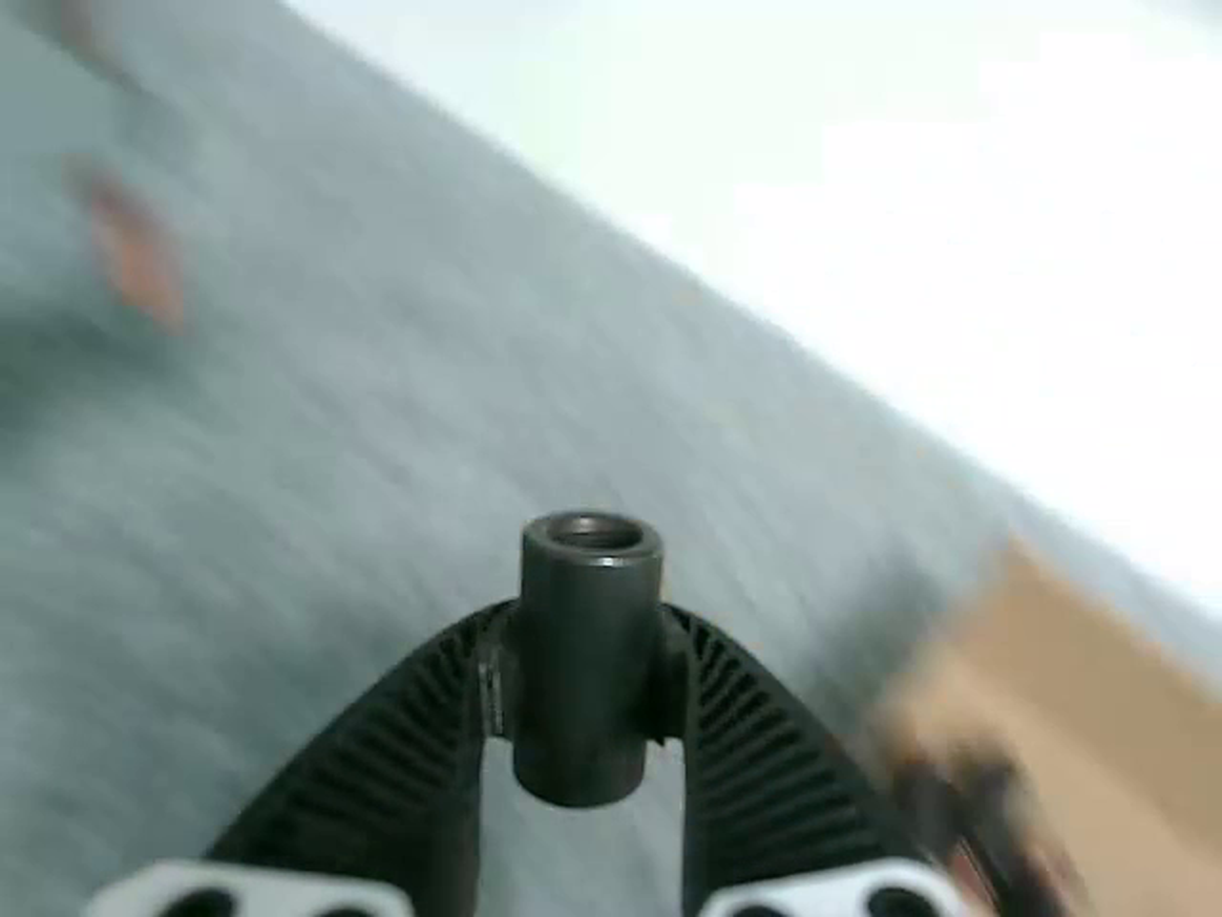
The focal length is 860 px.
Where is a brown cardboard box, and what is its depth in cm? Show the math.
Position in the image: (1114, 736)
Edge pixels: (1041, 820), (1173, 664)
Apparent size = √((1173 − 1041)² + (820 − 664)²) = 204 px
Physical size ≈ 6.8 cm
Distance from the camera = focal length × physical size / apparent size = 860 × 6.8 / 204 = 28.7 cm
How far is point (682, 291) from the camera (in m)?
0.45
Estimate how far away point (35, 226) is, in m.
0.31
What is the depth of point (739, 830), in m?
0.09
